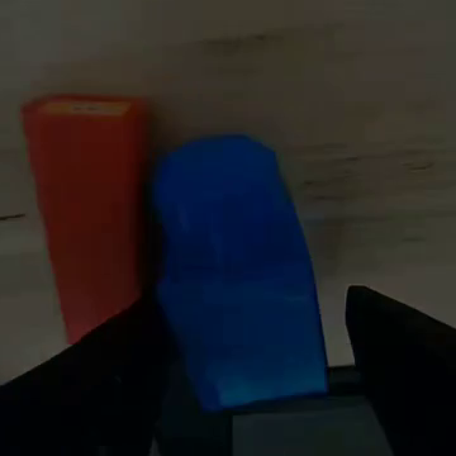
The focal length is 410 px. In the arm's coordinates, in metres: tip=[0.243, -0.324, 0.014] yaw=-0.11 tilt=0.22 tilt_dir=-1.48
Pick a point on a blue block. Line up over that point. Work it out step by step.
Blue block: pixel (240, 274)
Where the gripper would land: (264, 303)
Gap right in the image ≈ -0.007 m
Gap up in the image ≈ 0.022 m
Image right, in the arm's axes = (cos(yaw), sin(yaw)) = (cos(-0.11), sin(-0.11)) = (0.994, -0.110)
Image up, in the arm's axes = (-sin(yaw), cos(yaw)) = (0.110, 0.994)
Move = gap right × image right + gap up × image up = -0.007 × (0.994, -0.110) + 0.022 × (0.110, 0.994) = (-0.005, 0.023) m
New position = tip + move = (0.243, -0.324) + (-0.005, 0.023) = (0.238, -0.301) m
Length of the move = √((-0.005)² + 0.023²) = 0.024 m
Already lined up (within 0.02 m)? 0.024 ≥ 0.02, so no
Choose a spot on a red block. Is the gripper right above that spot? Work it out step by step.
Red block: pixel (82, 208)
Where the gripper would land: (264, 303)
Gap right in the image ≈ -0.042 m
Gap up in the image ≈ 0.029 m
Image right, in the arm's axes = (cos(yaw), sin(yaw)) = (cos(-0.11), sin(-0.11)) = (0.994, -0.110)
Image up, in the arm's axes = (-sin(yaw), cos(yaw)) = (0.110, 0.994)
Move = gap right × image right + gap up × image up = -0.042 × (0.994, -0.110) + 0.029 × (0.110, 0.994) = (-0.039, 0.033) m
New position = tip + move = (0.243, -0.324) + (-0.039, 0.033) = (0.204, -0.291) m
Length of the move = √((-0.039)² + 0.033²) = 0.051 m
Lined up (within 0.02 m)? 0.051 ≥ 0.02, so no
